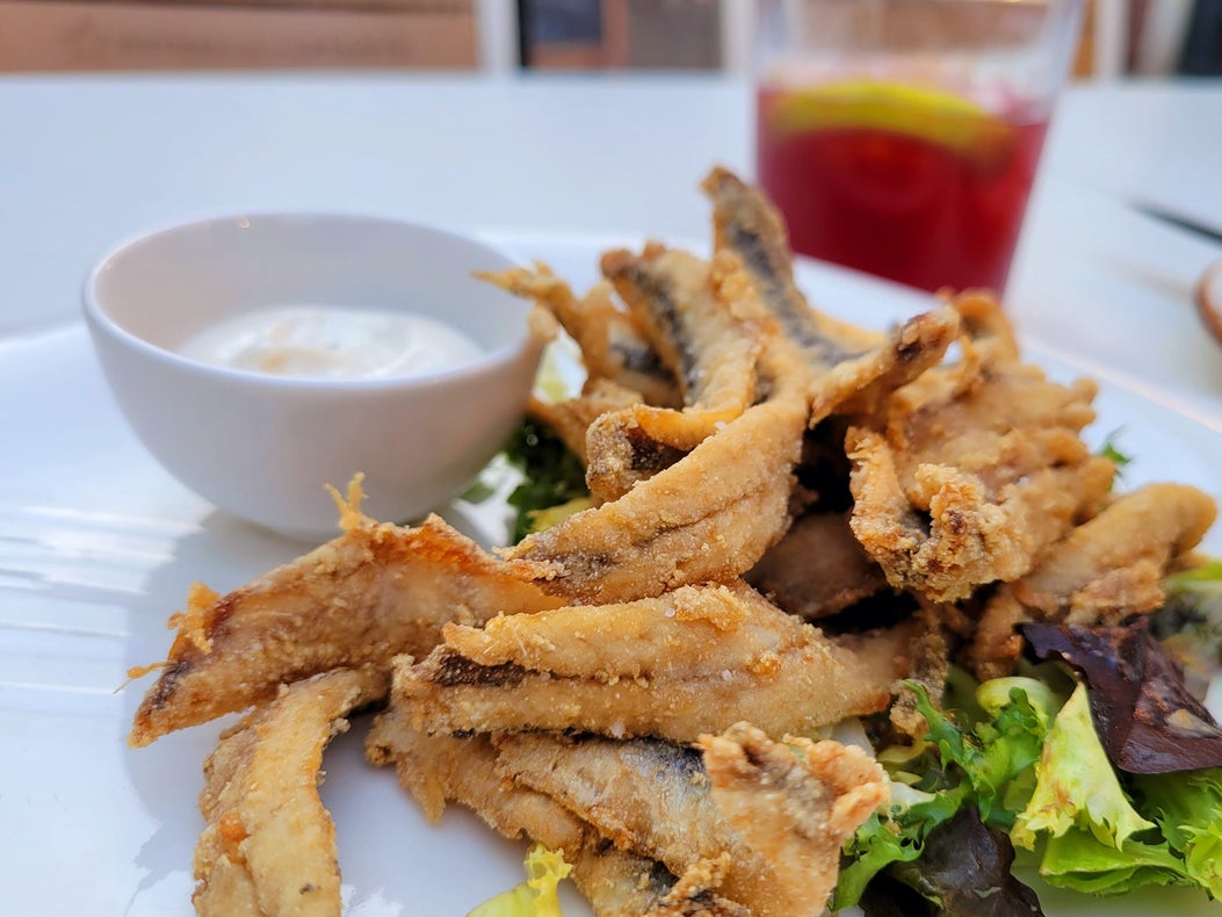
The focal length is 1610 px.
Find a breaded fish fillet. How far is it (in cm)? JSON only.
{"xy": [652, 671], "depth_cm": 26.0}
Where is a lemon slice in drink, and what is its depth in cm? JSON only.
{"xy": [893, 115], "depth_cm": 42.2}
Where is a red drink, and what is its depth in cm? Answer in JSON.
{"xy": [897, 179], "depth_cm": 42.8}
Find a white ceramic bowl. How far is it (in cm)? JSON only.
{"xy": [308, 419], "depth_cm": 29.7}
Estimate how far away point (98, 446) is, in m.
0.336
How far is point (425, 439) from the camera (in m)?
0.309
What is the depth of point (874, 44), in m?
0.444
